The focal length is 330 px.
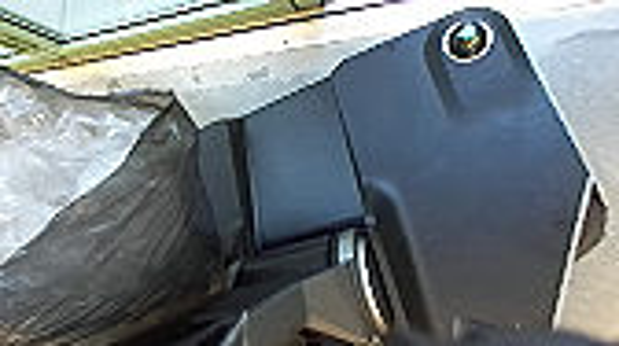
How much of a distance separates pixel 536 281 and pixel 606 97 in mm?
407

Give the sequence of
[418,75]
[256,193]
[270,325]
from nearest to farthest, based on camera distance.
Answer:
[270,325], [418,75], [256,193]

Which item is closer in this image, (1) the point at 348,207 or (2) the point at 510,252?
(2) the point at 510,252

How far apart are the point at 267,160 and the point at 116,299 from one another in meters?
0.305

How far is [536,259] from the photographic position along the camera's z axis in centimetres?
33.7

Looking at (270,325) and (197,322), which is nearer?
(270,325)

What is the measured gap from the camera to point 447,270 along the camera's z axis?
0.363m

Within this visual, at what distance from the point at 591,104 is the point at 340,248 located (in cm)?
51.9

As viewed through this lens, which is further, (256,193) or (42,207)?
(256,193)

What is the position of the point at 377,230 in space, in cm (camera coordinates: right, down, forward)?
(7.8, 6.5, 37.5)

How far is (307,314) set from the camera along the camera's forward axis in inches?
10.29

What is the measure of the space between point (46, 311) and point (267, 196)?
1.015 ft

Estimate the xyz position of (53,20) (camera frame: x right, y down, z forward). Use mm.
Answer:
(-828, -498, 1077)

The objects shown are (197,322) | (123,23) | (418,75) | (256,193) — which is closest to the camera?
(197,322)

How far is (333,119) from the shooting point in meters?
0.502

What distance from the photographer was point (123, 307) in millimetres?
312

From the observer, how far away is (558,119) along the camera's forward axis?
1.153 feet

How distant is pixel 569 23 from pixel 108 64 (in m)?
1.235

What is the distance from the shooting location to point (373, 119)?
448 mm

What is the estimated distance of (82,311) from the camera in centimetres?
28.4

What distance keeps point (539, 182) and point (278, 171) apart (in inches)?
13.64

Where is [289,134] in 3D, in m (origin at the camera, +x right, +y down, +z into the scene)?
(-0.031, -0.063, 0.545)

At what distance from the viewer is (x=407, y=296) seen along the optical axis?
36.5 centimetres
